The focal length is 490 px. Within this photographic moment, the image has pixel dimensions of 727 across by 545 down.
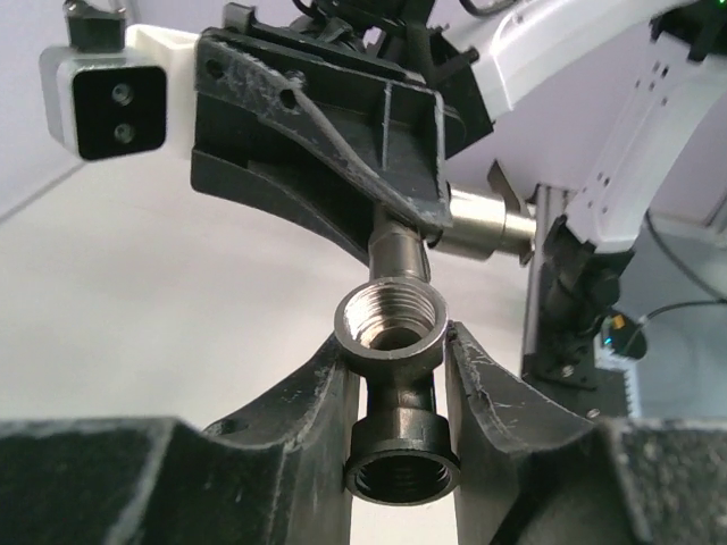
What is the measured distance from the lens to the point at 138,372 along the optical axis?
0.52m

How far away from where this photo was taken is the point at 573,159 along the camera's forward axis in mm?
779

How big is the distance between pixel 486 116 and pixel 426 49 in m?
0.06

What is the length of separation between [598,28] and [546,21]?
0.126ft

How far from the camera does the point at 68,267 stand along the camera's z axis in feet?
2.08

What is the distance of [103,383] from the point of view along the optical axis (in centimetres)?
51.4

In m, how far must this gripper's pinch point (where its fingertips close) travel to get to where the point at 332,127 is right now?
0.08

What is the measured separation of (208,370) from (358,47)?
1.256 feet

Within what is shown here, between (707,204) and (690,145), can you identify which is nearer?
(690,145)

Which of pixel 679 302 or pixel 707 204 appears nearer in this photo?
pixel 679 302

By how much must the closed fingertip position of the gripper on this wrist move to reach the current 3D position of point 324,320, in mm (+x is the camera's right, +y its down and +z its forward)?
(-58, 39, 435)

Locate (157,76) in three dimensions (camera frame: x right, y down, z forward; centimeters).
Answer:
(-8.9, -8.5, 22.0)

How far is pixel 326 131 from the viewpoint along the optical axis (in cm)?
18.1

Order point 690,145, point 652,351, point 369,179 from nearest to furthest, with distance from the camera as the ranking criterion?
1. point 369,179
2. point 652,351
3. point 690,145

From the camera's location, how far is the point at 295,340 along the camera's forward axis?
22.13 inches

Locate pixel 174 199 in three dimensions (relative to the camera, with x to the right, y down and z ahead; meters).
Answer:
(-0.274, -0.107, 0.743)

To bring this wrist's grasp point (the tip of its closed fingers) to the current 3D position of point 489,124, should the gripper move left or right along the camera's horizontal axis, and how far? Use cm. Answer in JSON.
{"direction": "right", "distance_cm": 7.1}

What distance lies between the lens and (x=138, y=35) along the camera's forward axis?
215mm

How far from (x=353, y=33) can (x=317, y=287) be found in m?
0.39

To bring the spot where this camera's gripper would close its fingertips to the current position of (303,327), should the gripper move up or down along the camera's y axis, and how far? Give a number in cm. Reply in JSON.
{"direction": "down", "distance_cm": 4.6}

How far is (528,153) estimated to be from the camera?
2.614ft

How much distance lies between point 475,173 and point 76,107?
72.5cm

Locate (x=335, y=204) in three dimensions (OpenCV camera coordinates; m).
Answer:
(-0.011, -0.028, 0.201)

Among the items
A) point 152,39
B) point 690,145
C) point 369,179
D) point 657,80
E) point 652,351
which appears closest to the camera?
point 369,179

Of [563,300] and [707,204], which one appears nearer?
[563,300]

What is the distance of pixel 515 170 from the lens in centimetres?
82.6

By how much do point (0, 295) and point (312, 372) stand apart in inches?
25.04
